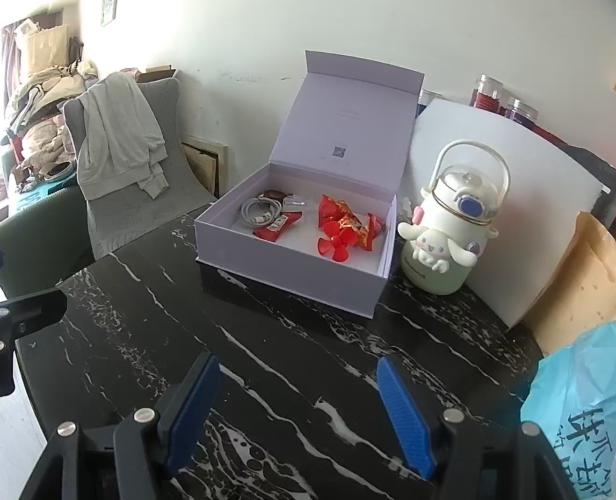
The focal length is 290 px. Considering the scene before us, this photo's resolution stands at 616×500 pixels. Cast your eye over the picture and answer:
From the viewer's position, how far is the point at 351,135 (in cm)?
47.3

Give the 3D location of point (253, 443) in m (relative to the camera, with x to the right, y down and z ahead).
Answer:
(-0.042, 0.151, 0.186)

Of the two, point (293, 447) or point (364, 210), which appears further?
point (364, 210)

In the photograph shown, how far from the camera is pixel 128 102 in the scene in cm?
74.4

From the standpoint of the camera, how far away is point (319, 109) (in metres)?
0.490

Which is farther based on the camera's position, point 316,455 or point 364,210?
point 364,210

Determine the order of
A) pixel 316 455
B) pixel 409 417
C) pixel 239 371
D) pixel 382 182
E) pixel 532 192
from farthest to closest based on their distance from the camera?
pixel 382 182 > pixel 532 192 > pixel 239 371 > pixel 316 455 > pixel 409 417

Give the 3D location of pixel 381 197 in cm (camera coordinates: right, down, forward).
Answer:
(12.1, -8.8, 46.1)

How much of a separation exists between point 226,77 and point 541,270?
1026 mm

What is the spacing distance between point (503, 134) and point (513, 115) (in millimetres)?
109

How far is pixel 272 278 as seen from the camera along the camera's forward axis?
32.5 cm

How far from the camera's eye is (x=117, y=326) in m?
0.248

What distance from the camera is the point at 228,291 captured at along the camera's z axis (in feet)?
1.032

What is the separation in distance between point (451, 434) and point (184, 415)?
7.7 cm

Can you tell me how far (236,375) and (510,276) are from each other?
0.364 metres

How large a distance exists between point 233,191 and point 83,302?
24.9 centimetres

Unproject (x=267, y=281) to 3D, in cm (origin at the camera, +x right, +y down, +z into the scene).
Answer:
(-4.7, 3.6, 33.0)

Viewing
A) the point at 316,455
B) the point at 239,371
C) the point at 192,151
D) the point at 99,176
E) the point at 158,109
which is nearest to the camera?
the point at 316,455

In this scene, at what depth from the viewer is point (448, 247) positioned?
0.291 meters

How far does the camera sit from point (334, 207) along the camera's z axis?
42.8 centimetres

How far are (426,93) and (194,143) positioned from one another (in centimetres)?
91.6

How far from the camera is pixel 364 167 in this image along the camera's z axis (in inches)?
18.17

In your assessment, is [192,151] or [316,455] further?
[192,151]
